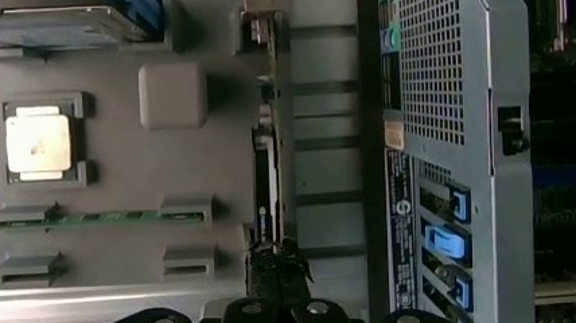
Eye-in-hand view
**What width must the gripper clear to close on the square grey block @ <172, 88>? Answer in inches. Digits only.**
1.2

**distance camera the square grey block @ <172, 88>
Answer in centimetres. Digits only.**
23.2

